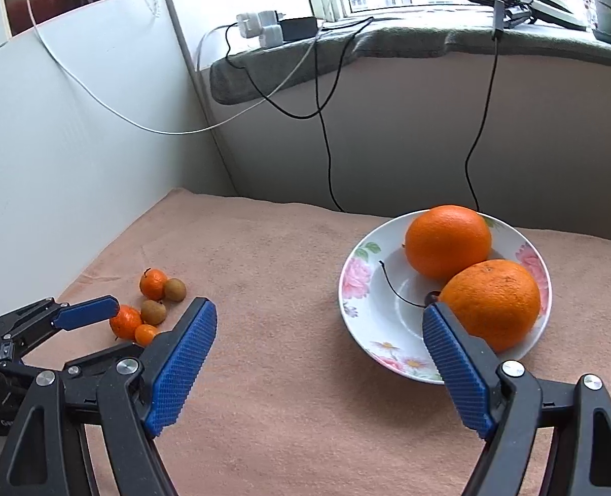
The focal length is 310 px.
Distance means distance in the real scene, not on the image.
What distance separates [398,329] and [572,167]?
34.7cm

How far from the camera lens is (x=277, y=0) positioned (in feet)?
2.48

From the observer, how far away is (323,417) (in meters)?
0.20

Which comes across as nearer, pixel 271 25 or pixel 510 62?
pixel 510 62

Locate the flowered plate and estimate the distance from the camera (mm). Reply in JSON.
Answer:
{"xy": [366, 302], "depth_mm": 249}

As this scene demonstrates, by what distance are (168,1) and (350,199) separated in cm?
51.7

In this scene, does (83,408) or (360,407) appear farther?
(360,407)

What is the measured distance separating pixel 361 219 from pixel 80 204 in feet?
1.36

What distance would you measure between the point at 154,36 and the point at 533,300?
63.8 cm

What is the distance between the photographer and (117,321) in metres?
0.28

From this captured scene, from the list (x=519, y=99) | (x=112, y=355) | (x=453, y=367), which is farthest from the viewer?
(x=519, y=99)

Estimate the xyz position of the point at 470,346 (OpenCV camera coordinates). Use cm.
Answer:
(4.9, 3.1, 8.2)

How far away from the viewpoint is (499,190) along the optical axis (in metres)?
0.39

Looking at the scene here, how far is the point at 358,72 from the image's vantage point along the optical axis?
0.37m

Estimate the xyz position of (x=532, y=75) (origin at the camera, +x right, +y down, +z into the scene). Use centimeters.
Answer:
(27.8, -20.5, 26.2)

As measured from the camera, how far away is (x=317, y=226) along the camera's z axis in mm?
366

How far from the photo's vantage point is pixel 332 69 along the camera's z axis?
0.39 metres

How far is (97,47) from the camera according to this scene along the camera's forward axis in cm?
33.3
